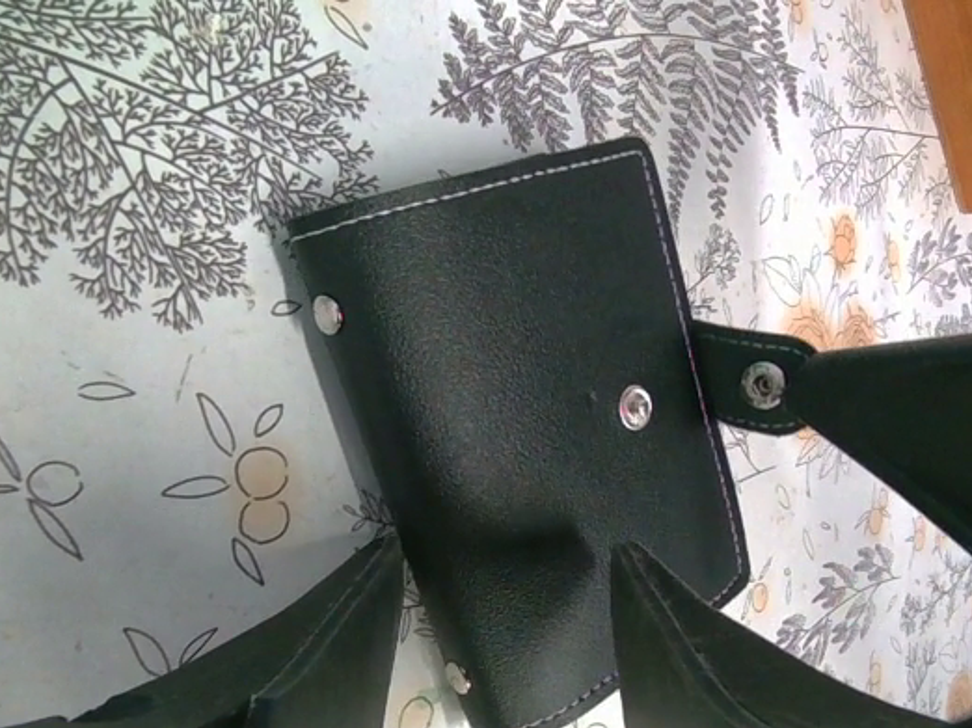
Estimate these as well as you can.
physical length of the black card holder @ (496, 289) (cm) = 10.4
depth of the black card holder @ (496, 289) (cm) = 14.6
